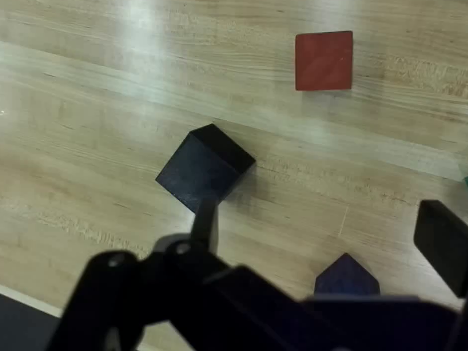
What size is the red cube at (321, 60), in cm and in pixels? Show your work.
Real size ≈ 4.9 cm
Edges: (295, 61), (352, 60)
Size in pixels = √((352 - 295)² + (61 - 60)²) = 57 px
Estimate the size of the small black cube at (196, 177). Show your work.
Real size ≈ 8.6 cm
Edges: (178, 199), (229, 138)
Size in pixels = √((229 - 178)² + (199 - 138)²) = 80 px
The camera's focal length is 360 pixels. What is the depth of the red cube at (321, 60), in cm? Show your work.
Distance from the camera = focal length × real size / size in pixels = 360 × 4.9 / 57 = 30.9 cm
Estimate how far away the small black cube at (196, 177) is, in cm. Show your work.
Distance from the camera = focal length × real size / size in pixels = 360 × 8.6 / 80 = 38.7 cm
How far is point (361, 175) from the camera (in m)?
0.39
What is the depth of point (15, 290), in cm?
57.0
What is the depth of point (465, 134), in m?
0.35
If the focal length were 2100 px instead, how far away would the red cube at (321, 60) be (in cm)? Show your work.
Distance from the camera = focal length × real size / size in pixels = 2100 × 4.9 / 57 = 180.5 cm
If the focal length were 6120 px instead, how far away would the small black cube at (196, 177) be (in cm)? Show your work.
Distance from the camera = focal length × real size / size in pixels = 6120 × 8.6 / 80 = 657.9 cm
